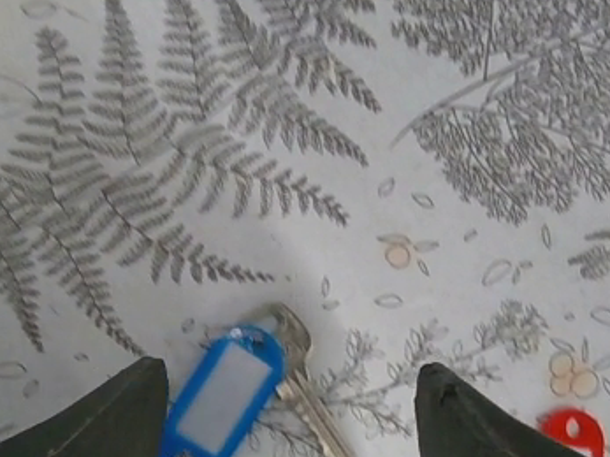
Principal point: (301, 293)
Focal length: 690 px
**Question:** Starting at the gripper's fingertips, how far do you go along each camera axis (x right, y down, z forward) to get to the blue-tagged key? Answer in cm as x, y, z.
**Answer:** -1.4, 0.5, 4.6

**Question:** camera frame (x right, y down, z forward): where is the red tag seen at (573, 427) relative to the fingertip point, in cm?
**Answer:** 8.9, 2.4, 6.2

